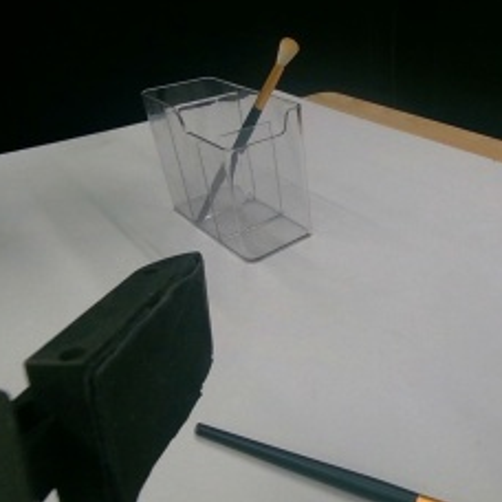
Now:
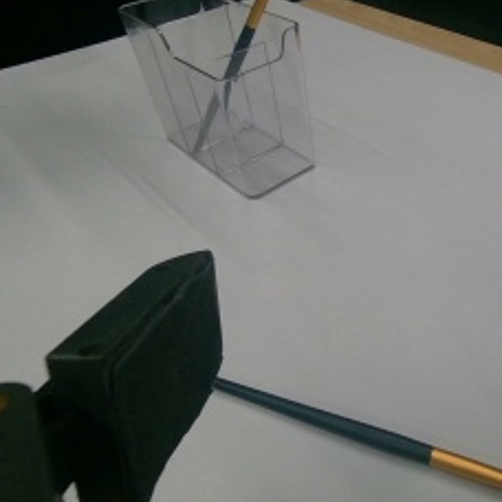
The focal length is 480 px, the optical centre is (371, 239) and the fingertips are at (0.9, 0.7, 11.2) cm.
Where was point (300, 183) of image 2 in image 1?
[297, 249]
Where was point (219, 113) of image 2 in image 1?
[224, 185]
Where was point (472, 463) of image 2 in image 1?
out of view
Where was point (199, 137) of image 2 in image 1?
[204, 207]
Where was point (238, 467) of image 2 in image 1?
out of view
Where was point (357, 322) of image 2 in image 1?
[345, 373]
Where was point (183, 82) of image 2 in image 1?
[194, 154]
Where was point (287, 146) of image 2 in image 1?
[286, 216]
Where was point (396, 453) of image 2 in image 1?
[380, 500]
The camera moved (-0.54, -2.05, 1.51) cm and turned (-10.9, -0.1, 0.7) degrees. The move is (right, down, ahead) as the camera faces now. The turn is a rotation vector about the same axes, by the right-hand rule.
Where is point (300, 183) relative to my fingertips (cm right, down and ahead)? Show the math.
In image 1: (297, 249)
Lens distortion: small
Without the rotation = (297, 249) rotated by (10.9, 0.1, -0.7) degrees = (296, 158)
Parallax in y = 158 - 183 = -25 px
Pixels from centre = 158 - 239 = -81 px
Depth = (focal length · move down - pixels from centre · move ahead) / parallax = (480 · (-2.05) - (-81) · 1.51) / (-25) = (-984 - (-122.31)) / (-25) = -861.69 / (-25) = 34.5 cm
Right of the camera = (x - centre x) · depth / focal length = (300 - 371) · 34.5 / 480 = -5.1 cm
Down from the camera = (y - centre y) · depth / focal length = (183 - 239) · 34.5 / 480 = -4.0 cm
Offset = (right, down, depth) - fingertips = (-5.1, -4.0, 34.5) - (0.9, 0.7, 11.2) = (-6.0, -4.7, 23.3) cm
Between the fingers? no
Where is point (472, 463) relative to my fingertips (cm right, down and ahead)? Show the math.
In image 1: out of view, so can't triangulate
Depth by eye ≈ 18.8 cm
Right of the camera = (x - centre x) · depth / focal length = (472 - 371) · 18.8 / 480 = 4.0 cm
Down from the camera = (y - centre y) · depth / focal length = (463 - 239) · 18.8 / 480 = 8.8 cm
Offset = (right, down, depth) - fingertips = (4.0, 8.8, 18.8) - (0.9, 0.7, 11.2) = (3.1, 8.1, 7.6) cm
Between the fingers? no
